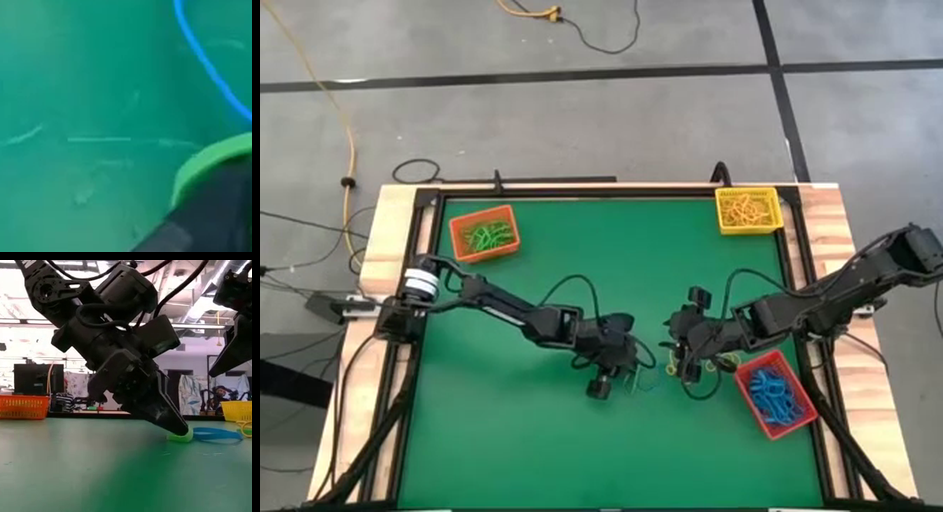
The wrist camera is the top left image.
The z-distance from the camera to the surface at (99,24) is 135 millimeters.
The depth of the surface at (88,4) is 138 millimeters.
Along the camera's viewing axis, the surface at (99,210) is 117 millimeters out.
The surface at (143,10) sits 134 millimeters from the camera.
